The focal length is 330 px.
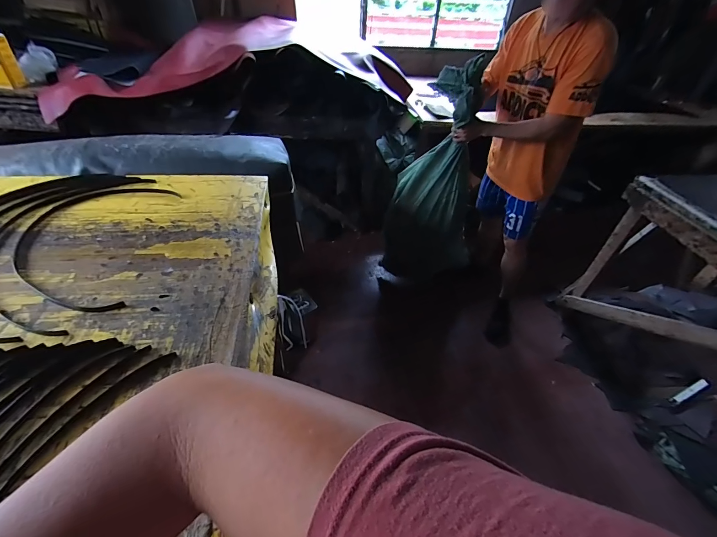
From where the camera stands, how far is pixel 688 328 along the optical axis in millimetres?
1301

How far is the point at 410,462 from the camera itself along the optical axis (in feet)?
0.429

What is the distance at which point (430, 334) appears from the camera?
5.886 feet

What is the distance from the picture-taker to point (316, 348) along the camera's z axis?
1.694 m

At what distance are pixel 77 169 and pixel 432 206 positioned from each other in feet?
4.589

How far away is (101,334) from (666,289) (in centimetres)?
257.2

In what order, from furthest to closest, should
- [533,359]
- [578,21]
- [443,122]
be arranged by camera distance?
1. [443,122]
2. [533,359]
3. [578,21]

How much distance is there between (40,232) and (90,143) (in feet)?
1.637

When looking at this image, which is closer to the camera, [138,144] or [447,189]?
[138,144]

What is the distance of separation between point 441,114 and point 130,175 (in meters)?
1.854

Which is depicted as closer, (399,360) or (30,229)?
(30,229)

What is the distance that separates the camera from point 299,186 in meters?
2.212

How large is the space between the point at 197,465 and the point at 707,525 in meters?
1.996

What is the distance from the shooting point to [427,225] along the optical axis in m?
1.655

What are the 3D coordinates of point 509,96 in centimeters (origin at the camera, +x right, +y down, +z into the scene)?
(66.5, -76.0, 144.5)

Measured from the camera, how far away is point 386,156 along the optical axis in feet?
8.042

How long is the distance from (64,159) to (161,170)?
320mm

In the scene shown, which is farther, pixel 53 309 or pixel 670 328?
pixel 670 328

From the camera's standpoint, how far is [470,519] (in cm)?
11.2

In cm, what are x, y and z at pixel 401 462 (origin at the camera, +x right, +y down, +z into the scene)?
(1.7, 7.7, 13.1)

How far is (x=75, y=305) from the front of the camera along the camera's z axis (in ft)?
2.250

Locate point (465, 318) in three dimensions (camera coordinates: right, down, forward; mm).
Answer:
(553, 256, 1688)

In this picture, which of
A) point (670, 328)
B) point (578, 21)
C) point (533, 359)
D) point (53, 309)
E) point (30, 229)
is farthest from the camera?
point (533, 359)
